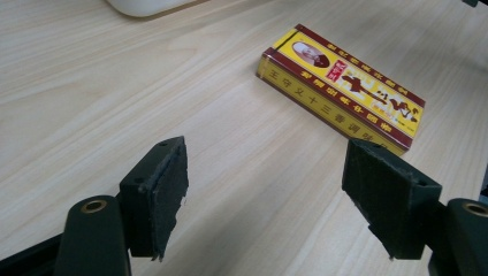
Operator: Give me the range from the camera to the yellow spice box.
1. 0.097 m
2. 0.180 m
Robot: 2
